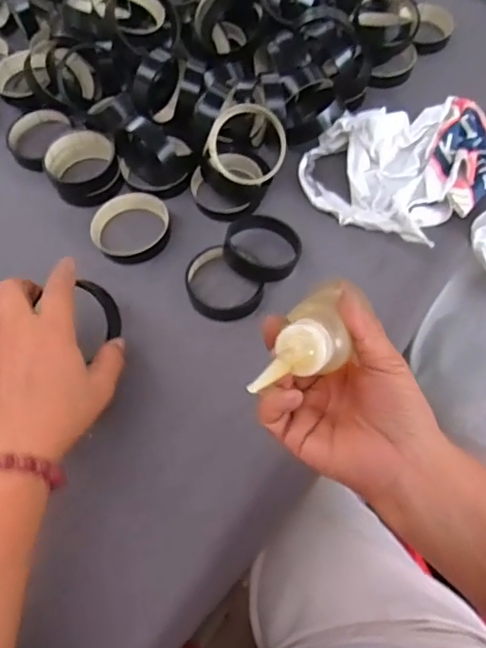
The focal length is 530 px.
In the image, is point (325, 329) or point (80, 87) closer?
point (325, 329)

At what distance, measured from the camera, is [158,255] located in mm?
489

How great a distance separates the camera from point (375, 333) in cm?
30.8

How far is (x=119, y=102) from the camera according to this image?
0.515m

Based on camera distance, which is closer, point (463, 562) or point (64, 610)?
point (463, 562)

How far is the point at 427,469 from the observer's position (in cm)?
30.2

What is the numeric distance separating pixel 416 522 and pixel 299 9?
0.500 metres

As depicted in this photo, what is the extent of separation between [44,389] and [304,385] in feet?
0.536

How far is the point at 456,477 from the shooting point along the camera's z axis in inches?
11.96

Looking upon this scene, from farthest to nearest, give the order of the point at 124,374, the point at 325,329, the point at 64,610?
the point at 124,374 > the point at 64,610 > the point at 325,329

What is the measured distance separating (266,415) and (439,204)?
0.942 ft

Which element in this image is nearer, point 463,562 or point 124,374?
point 463,562

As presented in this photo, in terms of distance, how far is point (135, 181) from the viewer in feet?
1.756

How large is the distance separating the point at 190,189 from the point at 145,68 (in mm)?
117

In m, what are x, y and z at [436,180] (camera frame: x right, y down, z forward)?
(0.175, -0.130, 0.466)

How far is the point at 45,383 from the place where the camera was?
0.338 meters

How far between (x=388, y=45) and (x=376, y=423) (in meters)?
0.428

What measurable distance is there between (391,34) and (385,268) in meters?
0.274

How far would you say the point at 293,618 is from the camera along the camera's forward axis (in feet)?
1.607

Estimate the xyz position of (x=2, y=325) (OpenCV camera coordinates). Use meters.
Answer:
(-0.162, 0.001, 0.365)

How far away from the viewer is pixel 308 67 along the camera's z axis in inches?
19.64

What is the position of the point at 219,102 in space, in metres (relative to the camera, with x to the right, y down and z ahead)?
(-0.021, -0.196, 0.463)

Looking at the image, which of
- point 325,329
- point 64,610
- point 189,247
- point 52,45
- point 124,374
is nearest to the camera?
point 325,329
